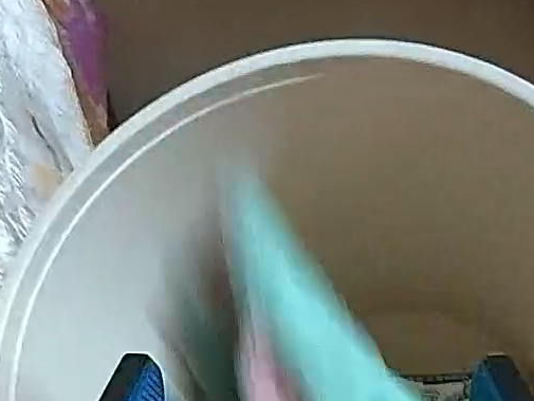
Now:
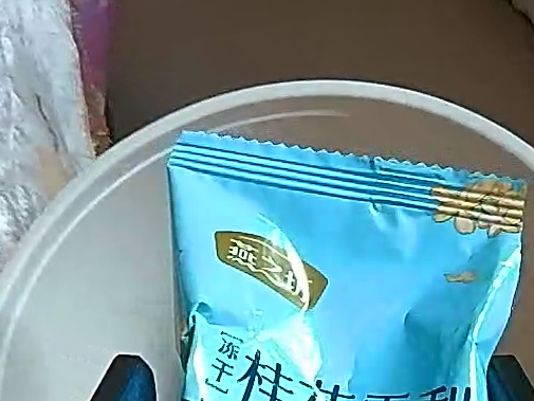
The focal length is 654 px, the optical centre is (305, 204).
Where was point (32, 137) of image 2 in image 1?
[29, 157]
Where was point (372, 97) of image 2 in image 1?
[352, 54]
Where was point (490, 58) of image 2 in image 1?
[487, 8]
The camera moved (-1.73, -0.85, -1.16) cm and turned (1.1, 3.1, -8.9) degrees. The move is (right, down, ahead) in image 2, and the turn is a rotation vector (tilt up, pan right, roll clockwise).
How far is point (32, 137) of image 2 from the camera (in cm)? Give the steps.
In image 1: (29, 157)
Lens distortion: too large to triangulate
Depth by eye ≈ 41.2 cm
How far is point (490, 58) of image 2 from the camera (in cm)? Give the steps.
In image 1: (487, 8)
Lens distortion: too large to triangulate
Depth by eye ≈ 78.8 cm
